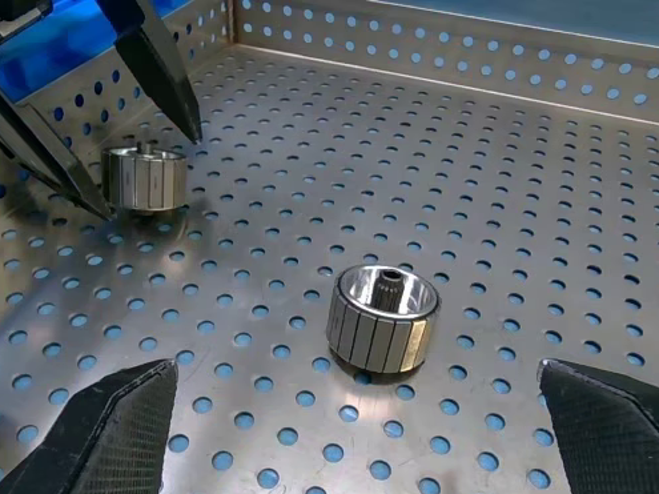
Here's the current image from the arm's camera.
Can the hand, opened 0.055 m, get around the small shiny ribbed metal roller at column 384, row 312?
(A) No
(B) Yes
B
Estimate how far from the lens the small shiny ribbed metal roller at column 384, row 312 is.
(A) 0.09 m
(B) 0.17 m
B
